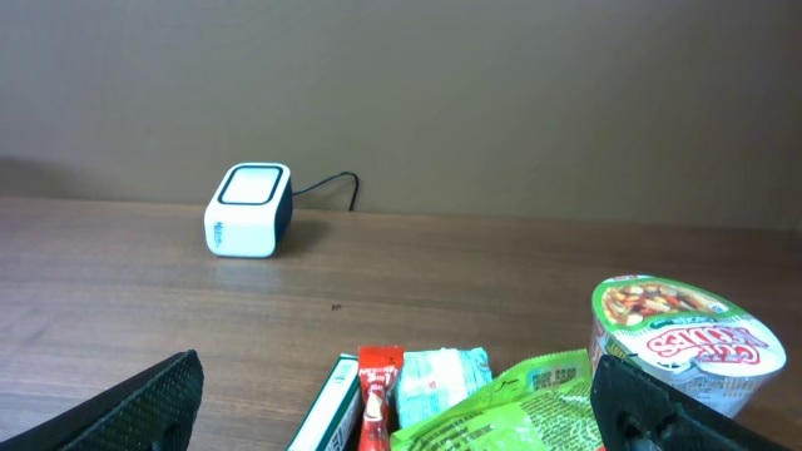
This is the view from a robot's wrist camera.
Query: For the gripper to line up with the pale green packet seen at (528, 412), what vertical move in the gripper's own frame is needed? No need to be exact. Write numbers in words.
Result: twelve centimetres down
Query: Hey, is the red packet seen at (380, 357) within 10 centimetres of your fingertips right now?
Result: nope
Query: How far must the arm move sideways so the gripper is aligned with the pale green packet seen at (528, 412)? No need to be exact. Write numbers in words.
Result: seven centimetres right
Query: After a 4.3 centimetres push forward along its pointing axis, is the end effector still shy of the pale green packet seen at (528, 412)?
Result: yep
